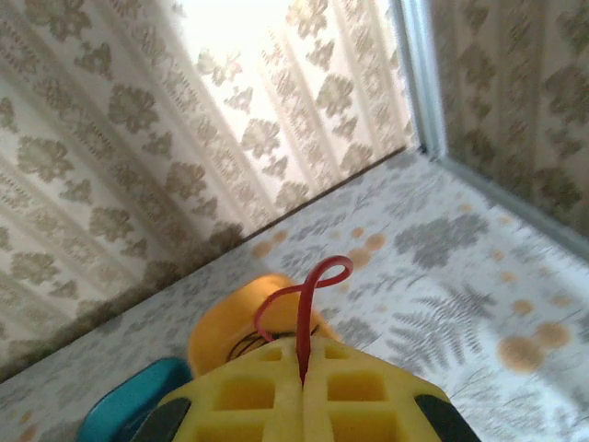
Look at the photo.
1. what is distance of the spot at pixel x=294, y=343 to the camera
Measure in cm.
Estimated at 8.6 centimetres.
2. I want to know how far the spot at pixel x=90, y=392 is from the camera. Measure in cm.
It's roughly 55.8 centimetres from the lens.
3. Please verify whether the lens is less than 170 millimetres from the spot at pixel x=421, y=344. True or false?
False
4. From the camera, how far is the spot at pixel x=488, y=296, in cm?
43.1 centimetres, roughly.
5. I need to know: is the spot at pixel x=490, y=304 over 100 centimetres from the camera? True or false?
False
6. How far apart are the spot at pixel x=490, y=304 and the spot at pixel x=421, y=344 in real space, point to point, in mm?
roughly 95 millimetres
